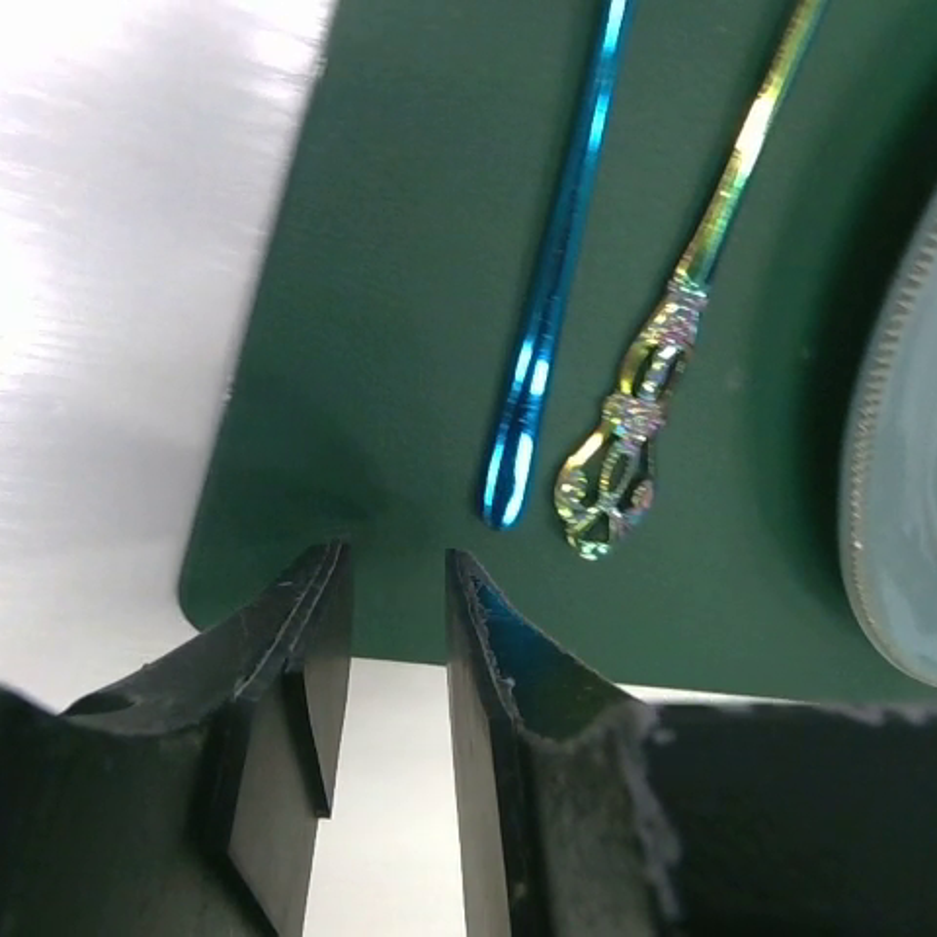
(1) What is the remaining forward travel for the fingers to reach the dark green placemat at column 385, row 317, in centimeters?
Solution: Approximately 3.4 cm.
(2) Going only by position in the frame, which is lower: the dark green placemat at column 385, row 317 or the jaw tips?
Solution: The jaw tips are lower in the frame.
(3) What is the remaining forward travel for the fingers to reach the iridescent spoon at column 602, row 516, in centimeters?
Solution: Approximately 2.5 cm.
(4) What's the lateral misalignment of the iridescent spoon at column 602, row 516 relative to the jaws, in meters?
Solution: Close to 0.046 m to the right.
